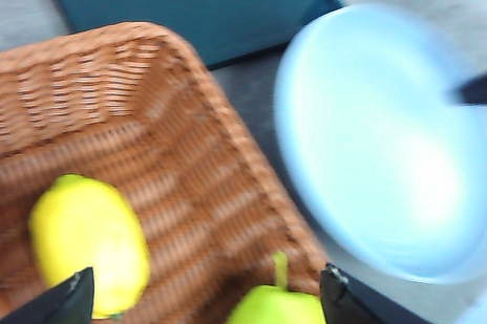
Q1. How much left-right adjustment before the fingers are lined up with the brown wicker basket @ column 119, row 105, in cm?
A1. left by 6

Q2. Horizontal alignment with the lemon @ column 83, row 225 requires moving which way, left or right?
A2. left

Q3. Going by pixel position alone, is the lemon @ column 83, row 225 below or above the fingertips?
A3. above

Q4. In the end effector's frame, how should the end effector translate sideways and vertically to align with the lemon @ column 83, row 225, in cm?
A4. left by 6, then down by 3

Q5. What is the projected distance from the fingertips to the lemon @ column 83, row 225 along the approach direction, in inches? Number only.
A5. 4

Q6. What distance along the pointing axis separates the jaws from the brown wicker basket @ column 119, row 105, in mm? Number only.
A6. 213

